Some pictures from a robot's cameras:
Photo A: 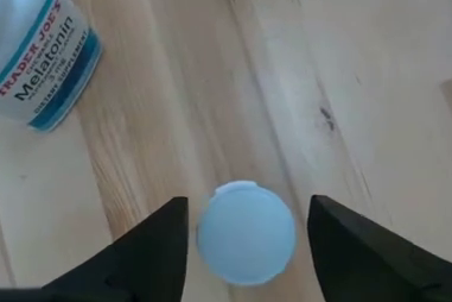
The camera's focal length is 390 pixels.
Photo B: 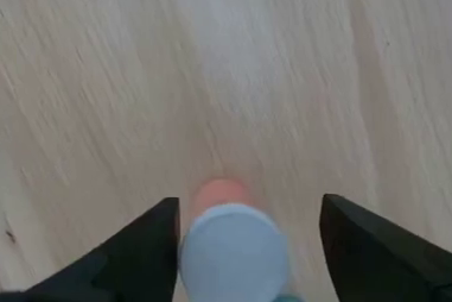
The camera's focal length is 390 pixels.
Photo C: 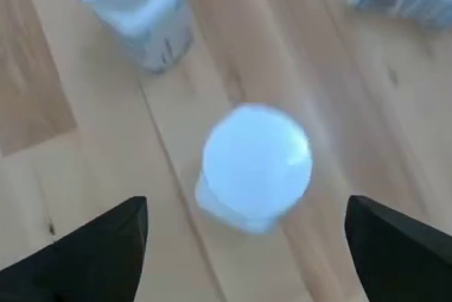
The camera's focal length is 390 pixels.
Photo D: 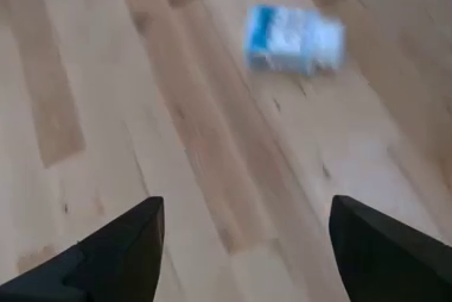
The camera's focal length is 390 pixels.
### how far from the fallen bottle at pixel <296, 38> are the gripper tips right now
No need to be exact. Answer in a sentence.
Measured from the fingertips, the fallen bottle at pixel <296, 38> is 10 inches away.

